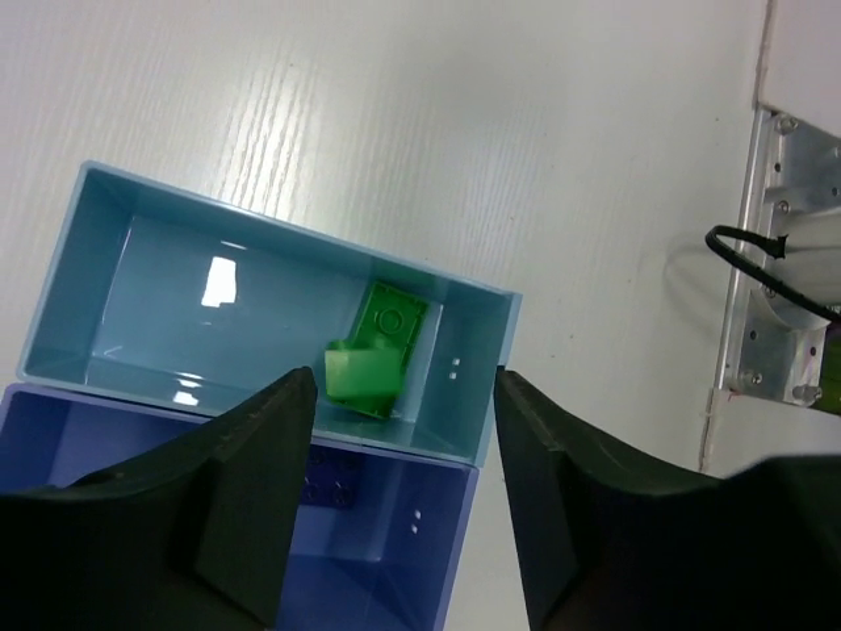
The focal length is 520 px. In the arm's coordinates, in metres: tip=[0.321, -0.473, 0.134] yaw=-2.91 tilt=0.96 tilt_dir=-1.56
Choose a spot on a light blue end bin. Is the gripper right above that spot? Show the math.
Light blue end bin: at (181, 299)
Going straight down, the gripper lands at: (348, 366)
Gap right in the image ≈ -0.075 m
Gap up in the image ≈ 0.032 m
Image right, in the arm's axes = (cos(yaw), sin(yaw)) = (cos(-2.91), sin(-2.91)) = (-0.973, -0.230)
Image up, in the arm's axes = (-sin(yaw), cos(yaw)) = (0.230, -0.973)
Move = gap right × image right + gap up × image up = -0.075 × (-0.973, -0.230) + 0.032 × (0.230, -0.973) = (0.080, -0.014) m
New position = tip + move = (0.321, -0.473) + (0.080, -0.014) = (0.401, -0.487) m
Length of the move = √(0.080² + (-0.014)²) = 0.081 m
Lined up (within 0.02 m)? 0.081 ≥ 0.02, so no
